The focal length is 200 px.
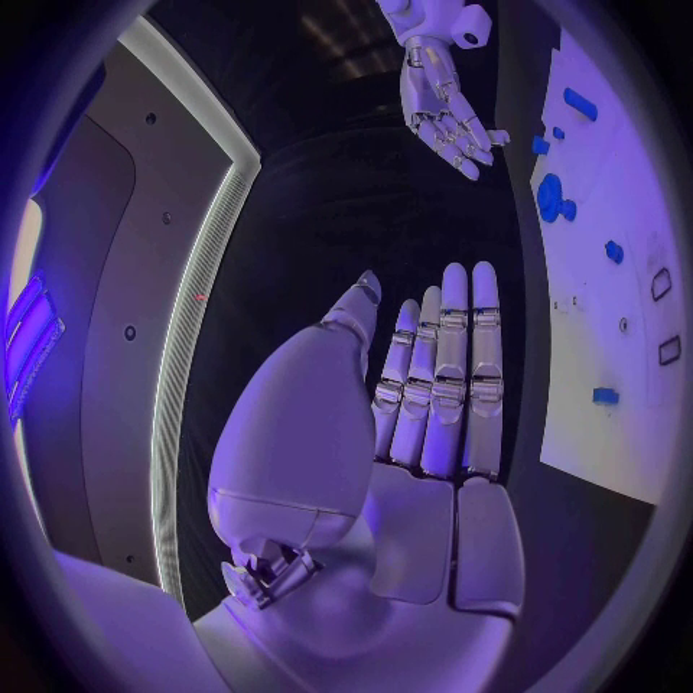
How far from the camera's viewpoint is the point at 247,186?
119.9cm

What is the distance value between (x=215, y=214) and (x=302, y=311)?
3.499 feet

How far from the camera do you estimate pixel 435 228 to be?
58.5cm

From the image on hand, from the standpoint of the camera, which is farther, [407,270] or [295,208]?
[295,208]

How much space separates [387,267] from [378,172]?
0.41 meters

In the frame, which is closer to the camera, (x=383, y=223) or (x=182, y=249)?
(x=383, y=223)

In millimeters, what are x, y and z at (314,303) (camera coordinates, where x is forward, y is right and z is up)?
(705, -130, 125)

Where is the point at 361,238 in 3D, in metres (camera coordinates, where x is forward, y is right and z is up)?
(0.686, 0.044, 0.319)

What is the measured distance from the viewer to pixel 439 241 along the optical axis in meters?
0.57

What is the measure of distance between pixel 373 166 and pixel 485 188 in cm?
48.6

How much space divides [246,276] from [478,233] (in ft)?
3.40

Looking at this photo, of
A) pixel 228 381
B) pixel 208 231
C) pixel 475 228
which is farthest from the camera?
pixel 208 231

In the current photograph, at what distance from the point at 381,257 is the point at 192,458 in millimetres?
1224

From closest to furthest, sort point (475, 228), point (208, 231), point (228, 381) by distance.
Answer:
point (475, 228) < point (228, 381) < point (208, 231)

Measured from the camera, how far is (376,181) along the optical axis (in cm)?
72.1

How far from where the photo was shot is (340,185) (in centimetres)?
79.6

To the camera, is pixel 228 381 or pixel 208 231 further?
pixel 208 231

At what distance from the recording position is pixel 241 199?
1.18 m

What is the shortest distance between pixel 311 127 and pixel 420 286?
119.3 cm

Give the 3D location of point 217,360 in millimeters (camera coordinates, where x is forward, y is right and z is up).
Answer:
(875, -679, -56)

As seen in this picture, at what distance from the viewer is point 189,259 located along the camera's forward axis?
101.2cm

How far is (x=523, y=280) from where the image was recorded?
17.95 inches

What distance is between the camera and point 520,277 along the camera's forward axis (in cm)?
46.2
